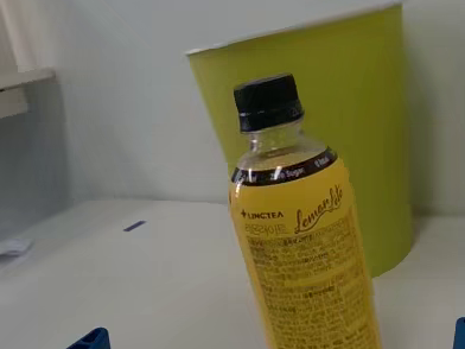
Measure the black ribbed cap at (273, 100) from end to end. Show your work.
Real size ≈ 2.9 cm
Edge pixels: (237, 110), (297, 95)
Size in the image = sqrt((297 - 237)^2 + (110 - 95)^2) = 62 px
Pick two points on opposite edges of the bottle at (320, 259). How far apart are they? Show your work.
Real size ≈ 5.8 cm
Edge pixels: (251, 278), (362, 248)
Size in the image = sqrt((362 - 251)^2 + (278 - 248)^2) = 115 px
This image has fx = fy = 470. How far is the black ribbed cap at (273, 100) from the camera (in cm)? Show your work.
Distance = focal length * real size / size in the image = 470 * 2.9 / 62 = 22.0 cm
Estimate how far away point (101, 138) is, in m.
0.875
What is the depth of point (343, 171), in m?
0.223
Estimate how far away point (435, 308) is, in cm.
36.8
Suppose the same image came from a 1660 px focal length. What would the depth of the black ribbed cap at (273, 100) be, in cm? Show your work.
Distance = focal length * real size / size in the image = 1660 * 2.9 / 62 = 77.6 cm
